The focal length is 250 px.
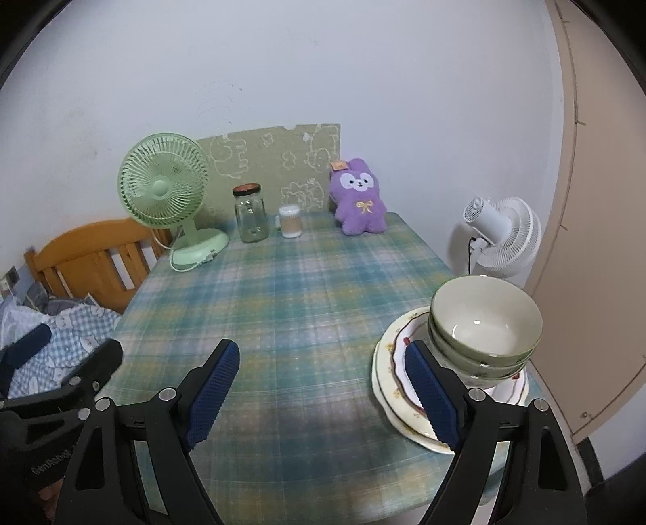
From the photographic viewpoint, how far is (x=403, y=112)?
58.6 cm

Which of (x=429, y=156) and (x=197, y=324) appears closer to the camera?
(x=197, y=324)

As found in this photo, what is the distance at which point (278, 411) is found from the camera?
26.2cm

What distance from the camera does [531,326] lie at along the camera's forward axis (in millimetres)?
179

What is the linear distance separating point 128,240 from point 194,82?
54.0 cm

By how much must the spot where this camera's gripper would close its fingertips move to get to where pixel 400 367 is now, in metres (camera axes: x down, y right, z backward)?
(0.063, 0.085, -0.121)

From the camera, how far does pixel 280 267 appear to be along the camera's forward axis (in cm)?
51.8

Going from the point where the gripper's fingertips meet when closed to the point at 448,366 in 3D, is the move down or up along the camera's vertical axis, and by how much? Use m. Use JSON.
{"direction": "down", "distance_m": 0.045}

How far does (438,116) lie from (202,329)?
841mm

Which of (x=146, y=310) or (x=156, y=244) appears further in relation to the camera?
(x=156, y=244)

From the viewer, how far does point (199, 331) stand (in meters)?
0.371

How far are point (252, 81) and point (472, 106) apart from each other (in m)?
0.694

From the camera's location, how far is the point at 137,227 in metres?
0.630

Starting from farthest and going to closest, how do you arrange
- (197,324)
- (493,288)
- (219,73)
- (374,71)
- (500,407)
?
1. (374,71)
2. (219,73)
3. (197,324)
4. (493,288)
5. (500,407)

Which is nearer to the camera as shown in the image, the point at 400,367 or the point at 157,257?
the point at 400,367

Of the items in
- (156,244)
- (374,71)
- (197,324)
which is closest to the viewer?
(197,324)

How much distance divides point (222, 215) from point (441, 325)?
686 millimetres

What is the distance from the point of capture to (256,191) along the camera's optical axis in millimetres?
562

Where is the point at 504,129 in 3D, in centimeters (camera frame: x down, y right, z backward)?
(-54.6, 67.6, -61.1)

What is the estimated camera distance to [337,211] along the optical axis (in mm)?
633

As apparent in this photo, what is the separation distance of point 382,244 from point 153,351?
1.750ft

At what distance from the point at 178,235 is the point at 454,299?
77.9cm

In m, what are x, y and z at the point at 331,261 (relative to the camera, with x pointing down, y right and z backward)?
(-0.032, 0.022, -0.530)

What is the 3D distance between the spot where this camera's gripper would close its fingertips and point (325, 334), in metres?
0.240

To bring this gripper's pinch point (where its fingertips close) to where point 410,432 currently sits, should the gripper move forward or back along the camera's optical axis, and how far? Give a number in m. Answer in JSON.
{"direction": "forward", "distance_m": 0.069}

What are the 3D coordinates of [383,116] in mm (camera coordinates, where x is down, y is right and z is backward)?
(-459, 178, -592)

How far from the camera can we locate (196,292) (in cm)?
45.8
